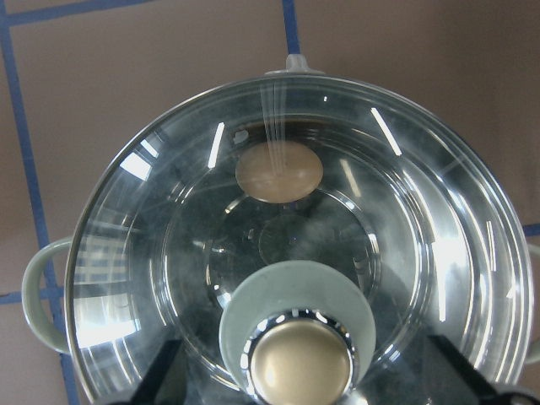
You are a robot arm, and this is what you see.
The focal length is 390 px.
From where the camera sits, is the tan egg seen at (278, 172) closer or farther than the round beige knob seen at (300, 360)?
Farther.
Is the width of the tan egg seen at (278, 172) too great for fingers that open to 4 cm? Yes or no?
Yes.
